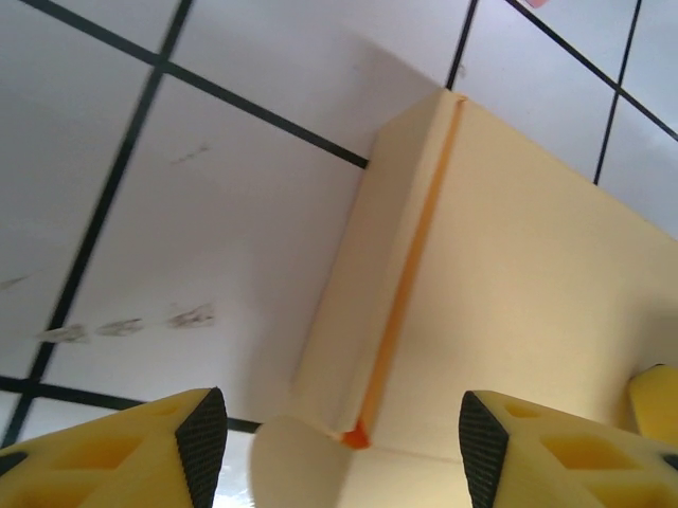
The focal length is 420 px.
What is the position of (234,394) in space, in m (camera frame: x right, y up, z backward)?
(-0.033, -0.045, -0.136)

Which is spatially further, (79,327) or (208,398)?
(79,327)

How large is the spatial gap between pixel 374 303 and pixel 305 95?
0.253 ft

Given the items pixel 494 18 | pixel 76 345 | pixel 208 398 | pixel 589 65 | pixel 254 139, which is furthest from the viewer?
pixel 589 65

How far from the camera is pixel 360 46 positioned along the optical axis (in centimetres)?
15.4

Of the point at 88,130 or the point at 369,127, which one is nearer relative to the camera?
the point at 88,130

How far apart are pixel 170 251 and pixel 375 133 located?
0.278 feet

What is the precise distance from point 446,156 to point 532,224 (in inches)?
1.56

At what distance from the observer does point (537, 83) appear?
7.60 inches

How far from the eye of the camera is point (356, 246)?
14.2 cm

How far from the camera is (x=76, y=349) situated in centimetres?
11.7

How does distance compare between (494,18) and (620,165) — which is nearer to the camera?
(494,18)

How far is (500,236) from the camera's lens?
0.432ft

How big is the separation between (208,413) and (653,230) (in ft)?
0.578

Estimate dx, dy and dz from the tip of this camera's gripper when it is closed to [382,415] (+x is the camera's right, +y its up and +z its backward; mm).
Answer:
(11, -10, -21)

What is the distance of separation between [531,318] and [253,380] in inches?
3.70

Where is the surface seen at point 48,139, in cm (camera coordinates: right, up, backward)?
(-7.9, 3.2, -11.4)

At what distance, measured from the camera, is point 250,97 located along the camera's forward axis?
0.138 metres

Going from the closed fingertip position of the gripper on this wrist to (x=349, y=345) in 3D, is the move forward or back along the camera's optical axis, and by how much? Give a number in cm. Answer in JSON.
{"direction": "forward", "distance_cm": 3.0}

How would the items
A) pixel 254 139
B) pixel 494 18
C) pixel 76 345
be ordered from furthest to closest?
pixel 494 18 → pixel 254 139 → pixel 76 345

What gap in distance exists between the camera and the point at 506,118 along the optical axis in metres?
0.185

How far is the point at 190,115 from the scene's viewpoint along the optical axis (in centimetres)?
13.0

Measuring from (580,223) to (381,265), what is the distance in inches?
3.05

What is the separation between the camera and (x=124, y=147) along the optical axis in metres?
0.122

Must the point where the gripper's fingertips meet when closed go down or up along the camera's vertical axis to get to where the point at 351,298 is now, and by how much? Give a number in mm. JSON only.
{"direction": "up", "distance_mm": 21}

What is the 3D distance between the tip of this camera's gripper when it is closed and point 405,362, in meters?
0.030

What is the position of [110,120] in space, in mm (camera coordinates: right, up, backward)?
(-66, 40, -120)
